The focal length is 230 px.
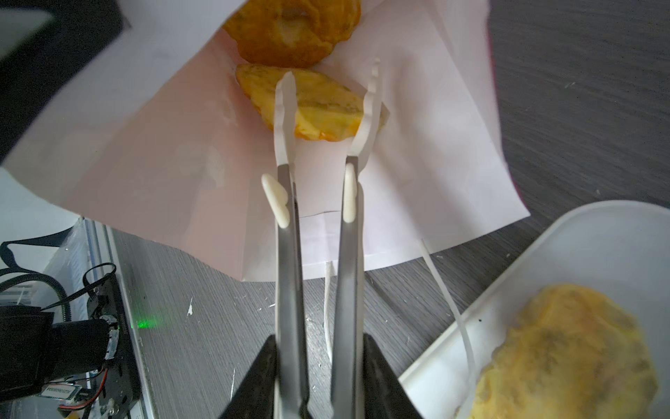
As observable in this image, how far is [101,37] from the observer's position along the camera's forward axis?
0.223 feet

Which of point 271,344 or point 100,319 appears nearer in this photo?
point 271,344

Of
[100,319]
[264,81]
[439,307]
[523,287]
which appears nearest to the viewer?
[523,287]

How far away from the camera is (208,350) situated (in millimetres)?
266

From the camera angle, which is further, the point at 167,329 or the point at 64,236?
the point at 64,236

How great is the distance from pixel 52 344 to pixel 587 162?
545 mm

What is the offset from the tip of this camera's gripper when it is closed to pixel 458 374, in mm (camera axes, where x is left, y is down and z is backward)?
(-94, 52, -63)

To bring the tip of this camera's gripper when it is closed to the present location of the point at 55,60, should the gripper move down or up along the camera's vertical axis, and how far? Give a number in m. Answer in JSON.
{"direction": "up", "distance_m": 0.090}

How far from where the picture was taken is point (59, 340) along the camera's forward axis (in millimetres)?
287

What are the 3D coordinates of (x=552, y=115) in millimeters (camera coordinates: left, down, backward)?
(-168, -65, -169)

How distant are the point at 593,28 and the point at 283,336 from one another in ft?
0.928

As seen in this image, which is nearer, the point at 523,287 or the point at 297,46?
the point at 523,287

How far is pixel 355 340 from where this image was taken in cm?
7.2

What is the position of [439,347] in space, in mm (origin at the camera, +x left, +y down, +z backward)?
(-84, 89, -165)

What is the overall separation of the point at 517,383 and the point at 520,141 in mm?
150

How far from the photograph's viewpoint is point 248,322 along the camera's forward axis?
9.82 inches

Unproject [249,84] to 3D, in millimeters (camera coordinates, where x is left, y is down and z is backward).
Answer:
(63, -106, -208)

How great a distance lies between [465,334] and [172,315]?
1.087 ft

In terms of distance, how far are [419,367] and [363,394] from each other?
4.79 inches

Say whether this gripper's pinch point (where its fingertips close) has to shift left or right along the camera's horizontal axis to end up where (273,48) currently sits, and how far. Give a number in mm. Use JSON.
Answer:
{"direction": "left", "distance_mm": 42}

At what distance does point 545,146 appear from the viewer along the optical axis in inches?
6.57

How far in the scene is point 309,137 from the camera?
0.667 feet

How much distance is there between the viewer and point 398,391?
0.062 metres

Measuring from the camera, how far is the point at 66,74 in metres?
0.069

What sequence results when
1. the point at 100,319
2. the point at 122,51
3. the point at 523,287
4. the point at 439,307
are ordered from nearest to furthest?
the point at 122,51 < the point at 523,287 < the point at 439,307 < the point at 100,319

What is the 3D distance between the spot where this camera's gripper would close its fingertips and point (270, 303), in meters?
0.161

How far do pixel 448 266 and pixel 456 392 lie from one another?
7.7cm
